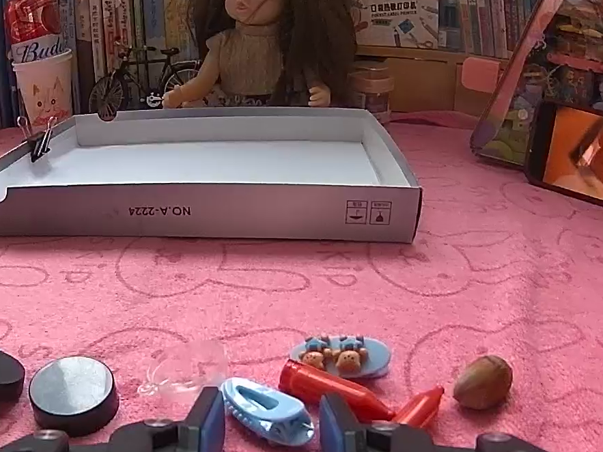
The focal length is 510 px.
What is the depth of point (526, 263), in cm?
26.8
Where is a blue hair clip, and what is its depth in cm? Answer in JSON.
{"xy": [268, 412], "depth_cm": 16.6}
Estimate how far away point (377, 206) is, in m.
0.288
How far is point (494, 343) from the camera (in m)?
0.212
